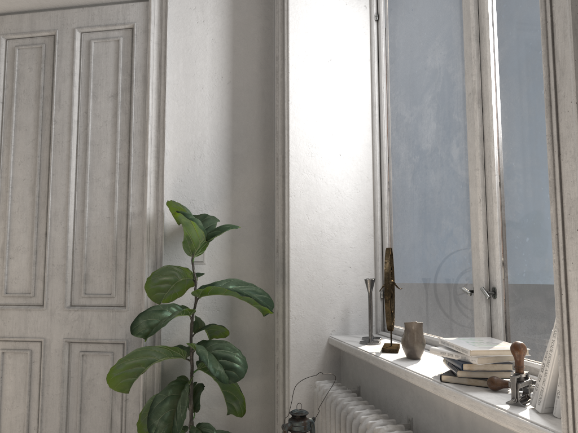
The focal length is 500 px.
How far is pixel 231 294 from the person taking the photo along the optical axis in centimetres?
237

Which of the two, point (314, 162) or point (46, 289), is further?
point (46, 289)

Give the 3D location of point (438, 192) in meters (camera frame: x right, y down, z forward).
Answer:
(0.63, -0.12, 2.09)

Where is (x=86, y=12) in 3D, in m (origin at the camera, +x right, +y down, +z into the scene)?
(-1.18, -1.21, 2.91)

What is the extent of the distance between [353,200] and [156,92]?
4.09 ft

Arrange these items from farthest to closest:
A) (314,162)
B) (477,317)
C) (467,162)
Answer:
(314,162)
(467,162)
(477,317)

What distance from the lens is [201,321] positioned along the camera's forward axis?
2.51 m

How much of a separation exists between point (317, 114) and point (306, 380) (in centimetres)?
136

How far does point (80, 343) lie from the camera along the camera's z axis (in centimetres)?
274

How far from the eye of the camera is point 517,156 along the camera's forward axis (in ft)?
5.33

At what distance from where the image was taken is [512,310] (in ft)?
5.36

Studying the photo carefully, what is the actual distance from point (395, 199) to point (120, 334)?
1.62 metres

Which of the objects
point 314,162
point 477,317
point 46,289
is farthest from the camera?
point 46,289

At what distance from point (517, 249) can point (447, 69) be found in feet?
2.76

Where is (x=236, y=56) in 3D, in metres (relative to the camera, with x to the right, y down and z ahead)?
(-0.31, -0.96, 2.92)

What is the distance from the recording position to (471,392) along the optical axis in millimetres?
1365

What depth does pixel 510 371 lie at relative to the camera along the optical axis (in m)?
1.42

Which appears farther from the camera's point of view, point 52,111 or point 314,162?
point 52,111

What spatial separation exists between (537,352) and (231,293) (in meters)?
1.32

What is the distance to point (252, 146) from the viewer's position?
2.89 metres

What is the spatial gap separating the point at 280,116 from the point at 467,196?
114 cm

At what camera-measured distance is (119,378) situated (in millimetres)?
2423
